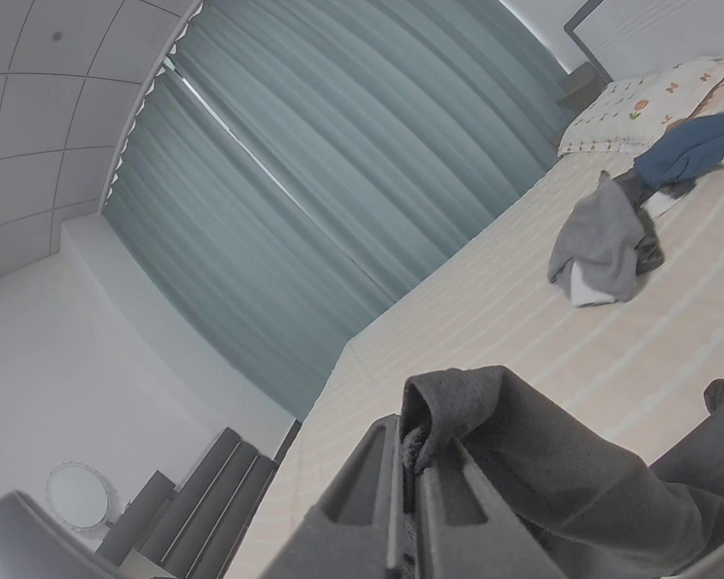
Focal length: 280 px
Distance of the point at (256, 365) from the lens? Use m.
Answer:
~2.42 m.
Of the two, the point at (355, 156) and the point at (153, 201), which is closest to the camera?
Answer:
The point at (355, 156).
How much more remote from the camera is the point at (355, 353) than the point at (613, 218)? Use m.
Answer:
~1.03 m.
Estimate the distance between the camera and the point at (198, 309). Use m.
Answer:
~2.35 m.
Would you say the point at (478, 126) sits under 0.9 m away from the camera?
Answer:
Nope.
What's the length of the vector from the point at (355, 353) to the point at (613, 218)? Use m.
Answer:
~1.19 m.
